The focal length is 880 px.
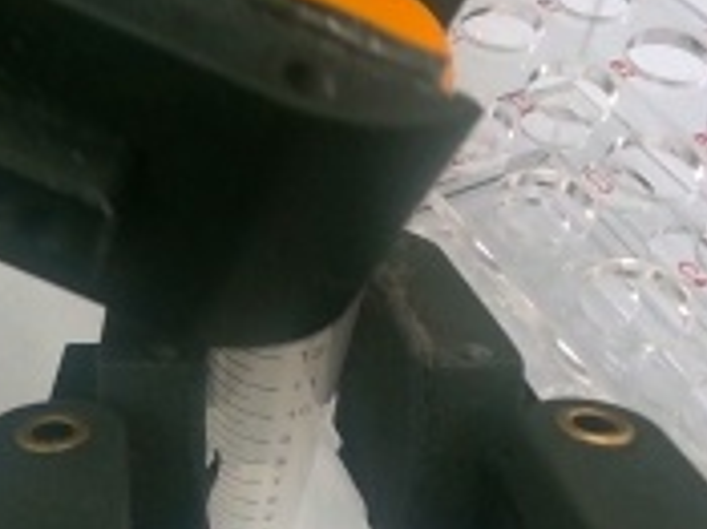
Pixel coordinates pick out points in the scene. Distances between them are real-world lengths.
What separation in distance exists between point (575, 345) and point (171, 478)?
0.257 ft

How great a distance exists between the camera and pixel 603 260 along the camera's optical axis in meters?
0.15

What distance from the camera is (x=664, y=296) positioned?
0.15m

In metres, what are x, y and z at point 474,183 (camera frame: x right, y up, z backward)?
(0.021, 0.014, -0.166)

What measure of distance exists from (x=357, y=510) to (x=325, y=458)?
0.01 meters

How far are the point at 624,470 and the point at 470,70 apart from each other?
121mm

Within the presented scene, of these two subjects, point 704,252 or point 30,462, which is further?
point 704,252

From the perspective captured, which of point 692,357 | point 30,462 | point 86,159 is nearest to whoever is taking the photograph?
point 86,159

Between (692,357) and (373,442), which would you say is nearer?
(373,442)

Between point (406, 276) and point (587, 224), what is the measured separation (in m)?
0.07

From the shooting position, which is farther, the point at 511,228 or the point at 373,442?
the point at 511,228

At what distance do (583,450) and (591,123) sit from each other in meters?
0.11

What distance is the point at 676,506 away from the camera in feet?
0.25

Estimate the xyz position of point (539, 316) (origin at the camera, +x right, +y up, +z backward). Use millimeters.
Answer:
(29, -9, -147)

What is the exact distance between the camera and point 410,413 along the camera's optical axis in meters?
0.09

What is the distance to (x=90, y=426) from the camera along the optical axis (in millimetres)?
79

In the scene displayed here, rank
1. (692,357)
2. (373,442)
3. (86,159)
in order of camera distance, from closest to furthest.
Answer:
(86,159) → (373,442) → (692,357)

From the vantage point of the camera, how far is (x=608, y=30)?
0.20 metres

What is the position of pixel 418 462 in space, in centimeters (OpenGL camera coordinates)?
(0.6, -2.0, -9.0)

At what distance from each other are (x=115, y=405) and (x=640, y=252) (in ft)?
0.34

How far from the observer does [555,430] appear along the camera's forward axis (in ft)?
0.28

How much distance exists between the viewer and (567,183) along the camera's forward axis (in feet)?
0.55

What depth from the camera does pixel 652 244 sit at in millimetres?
158
